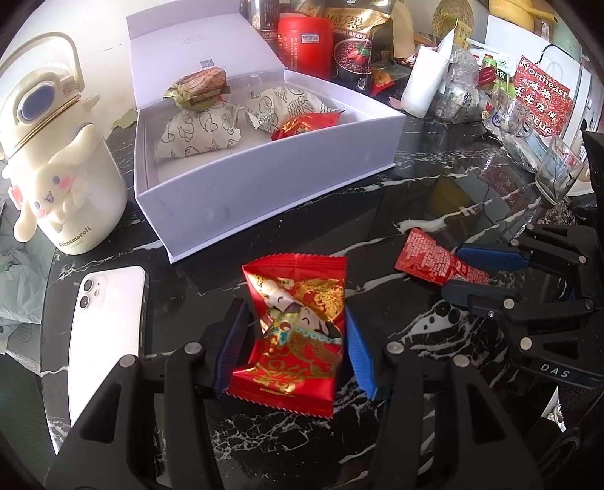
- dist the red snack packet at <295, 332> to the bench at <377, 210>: 5 in
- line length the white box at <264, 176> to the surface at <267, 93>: 6 in
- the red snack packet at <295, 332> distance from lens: 4 in
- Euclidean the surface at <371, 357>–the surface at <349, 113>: 10 in
